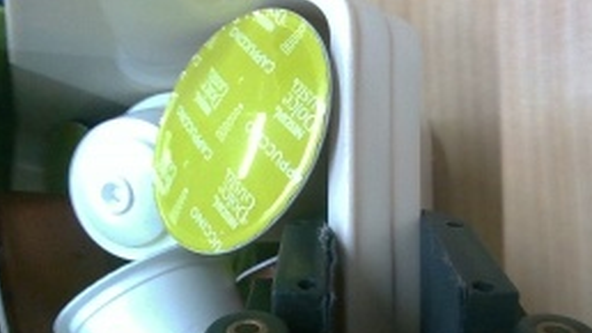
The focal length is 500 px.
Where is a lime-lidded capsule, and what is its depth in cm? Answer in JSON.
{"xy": [244, 132], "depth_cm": 9.0}
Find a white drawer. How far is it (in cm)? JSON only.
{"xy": [368, 168], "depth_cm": 8.8}
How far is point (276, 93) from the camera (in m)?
0.088
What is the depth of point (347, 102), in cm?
8.5
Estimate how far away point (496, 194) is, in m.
0.138
